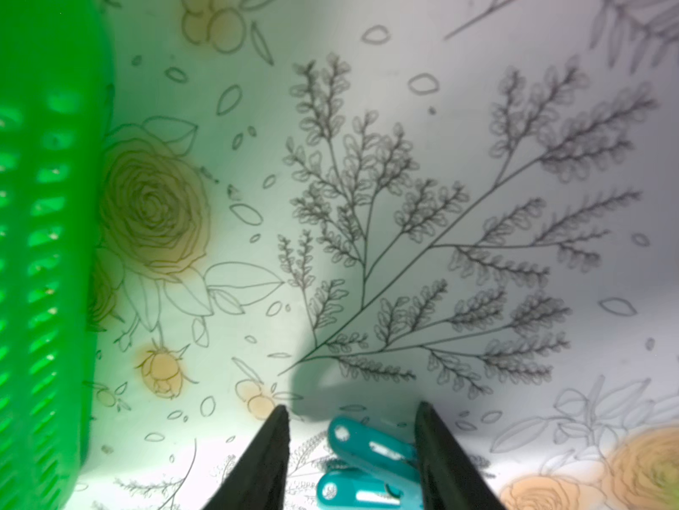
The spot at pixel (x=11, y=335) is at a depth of 6.6 centimeters.
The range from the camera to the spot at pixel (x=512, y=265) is 7.5 centimeters.
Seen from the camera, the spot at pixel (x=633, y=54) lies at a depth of 5.9 centimeters.
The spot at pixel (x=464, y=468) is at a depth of 6.5 centimeters.
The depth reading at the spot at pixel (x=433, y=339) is 8.4 centimeters.
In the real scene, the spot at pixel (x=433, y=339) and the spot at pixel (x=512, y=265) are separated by 2.9 centimeters, point to point.
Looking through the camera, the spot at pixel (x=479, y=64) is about 6.3 centimeters away.
